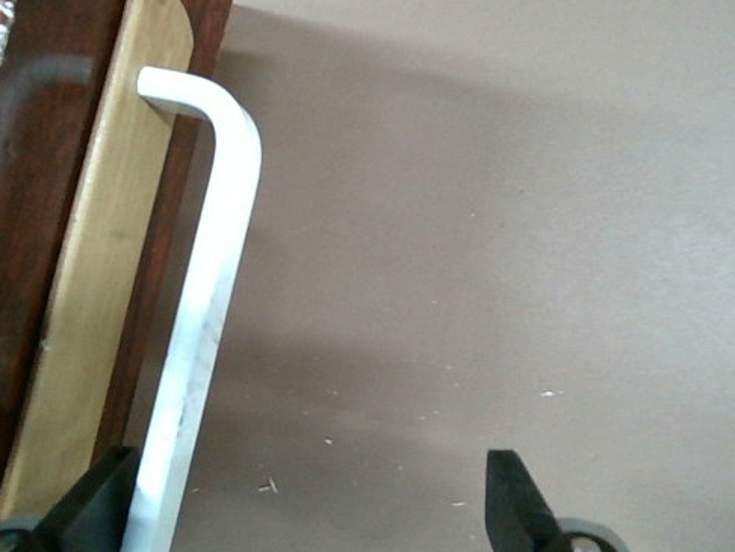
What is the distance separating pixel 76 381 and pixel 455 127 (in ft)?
0.664

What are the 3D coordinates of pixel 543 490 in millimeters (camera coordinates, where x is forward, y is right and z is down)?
(260, 77, 94)

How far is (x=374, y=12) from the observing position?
11.42 inches

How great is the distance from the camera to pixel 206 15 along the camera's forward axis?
0.531 ft

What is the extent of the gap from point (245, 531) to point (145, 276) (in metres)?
0.172

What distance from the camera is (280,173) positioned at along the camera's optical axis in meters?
0.295

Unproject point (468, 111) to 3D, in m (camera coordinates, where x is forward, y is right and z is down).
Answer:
(0.278, 0.048, -0.078)

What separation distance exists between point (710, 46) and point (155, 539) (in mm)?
286

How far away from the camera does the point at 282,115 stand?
0.296 m

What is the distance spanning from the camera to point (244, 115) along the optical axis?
0.130m

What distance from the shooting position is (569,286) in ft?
0.865

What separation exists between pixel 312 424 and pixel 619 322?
14.7 cm

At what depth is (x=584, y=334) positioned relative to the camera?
261 mm

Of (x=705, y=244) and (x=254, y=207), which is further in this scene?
(x=254, y=207)

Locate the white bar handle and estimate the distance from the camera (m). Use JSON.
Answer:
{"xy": [218, 266], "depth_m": 0.128}

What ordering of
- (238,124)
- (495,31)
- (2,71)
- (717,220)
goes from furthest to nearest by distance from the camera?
1. (495,31)
2. (717,220)
3. (238,124)
4. (2,71)

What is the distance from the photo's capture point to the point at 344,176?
288mm

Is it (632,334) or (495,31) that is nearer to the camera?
(632,334)
